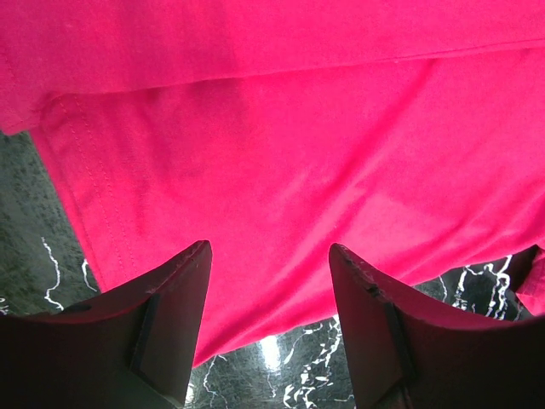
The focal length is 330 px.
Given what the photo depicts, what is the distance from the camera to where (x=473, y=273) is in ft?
1.03

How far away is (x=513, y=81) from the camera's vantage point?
0.732 ft

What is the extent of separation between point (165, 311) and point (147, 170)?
0.11m

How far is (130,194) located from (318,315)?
16.9 centimetres

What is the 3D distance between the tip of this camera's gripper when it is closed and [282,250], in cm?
8.2

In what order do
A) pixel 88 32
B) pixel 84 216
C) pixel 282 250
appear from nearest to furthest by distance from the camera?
pixel 88 32 → pixel 84 216 → pixel 282 250

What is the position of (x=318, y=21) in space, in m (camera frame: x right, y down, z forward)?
(0.023, -0.096, 0.170)

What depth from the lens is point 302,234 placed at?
0.748 ft

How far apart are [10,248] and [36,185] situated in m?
0.04

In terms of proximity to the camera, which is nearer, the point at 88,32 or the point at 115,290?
the point at 115,290

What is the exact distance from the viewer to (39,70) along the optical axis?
14.5 centimetres

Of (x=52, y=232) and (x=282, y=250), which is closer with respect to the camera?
(x=52, y=232)

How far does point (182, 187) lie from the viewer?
0.624ft

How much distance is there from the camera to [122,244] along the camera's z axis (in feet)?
0.64

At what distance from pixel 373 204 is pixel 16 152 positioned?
0.21 m

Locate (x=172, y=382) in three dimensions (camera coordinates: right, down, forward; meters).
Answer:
(-0.030, 0.052, 0.099)

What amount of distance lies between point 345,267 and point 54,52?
0.503ft

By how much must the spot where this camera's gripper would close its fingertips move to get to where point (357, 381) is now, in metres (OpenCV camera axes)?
(0.028, 0.035, -0.046)

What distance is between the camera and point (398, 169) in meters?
0.23

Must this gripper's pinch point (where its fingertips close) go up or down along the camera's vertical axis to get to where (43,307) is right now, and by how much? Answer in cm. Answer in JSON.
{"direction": "down", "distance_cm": 4.1}

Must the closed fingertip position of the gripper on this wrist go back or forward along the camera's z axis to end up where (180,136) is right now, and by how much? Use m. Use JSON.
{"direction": "forward", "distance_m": 0.028}

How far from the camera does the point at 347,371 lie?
0.33 m

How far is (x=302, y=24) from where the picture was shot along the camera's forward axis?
16.9 centimetres

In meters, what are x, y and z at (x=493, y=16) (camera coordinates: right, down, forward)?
(0.131, -0.114, 0.195)

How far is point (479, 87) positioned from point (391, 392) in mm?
217

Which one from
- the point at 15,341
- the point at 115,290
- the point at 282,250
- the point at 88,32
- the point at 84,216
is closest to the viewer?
the point at 15,341

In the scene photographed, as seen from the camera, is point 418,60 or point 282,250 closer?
point 418,60
